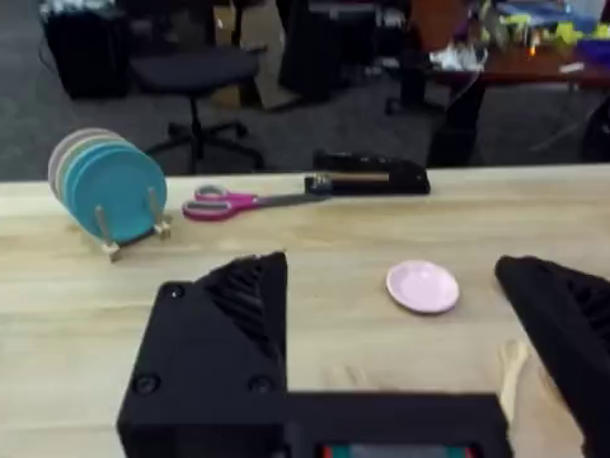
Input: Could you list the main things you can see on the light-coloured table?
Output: plates in a rack, scissors, a black case or holder, a small pink plate, a pale wooden utensil
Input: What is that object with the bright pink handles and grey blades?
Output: a pair of scissors
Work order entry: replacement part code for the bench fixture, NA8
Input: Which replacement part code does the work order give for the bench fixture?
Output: NA8
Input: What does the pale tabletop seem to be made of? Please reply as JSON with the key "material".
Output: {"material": "wood"}
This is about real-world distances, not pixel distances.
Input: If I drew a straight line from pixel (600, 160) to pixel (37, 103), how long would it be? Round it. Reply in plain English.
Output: A straight line from pixel (600, 160) to pixel (37, 103) would be 12 feet long.
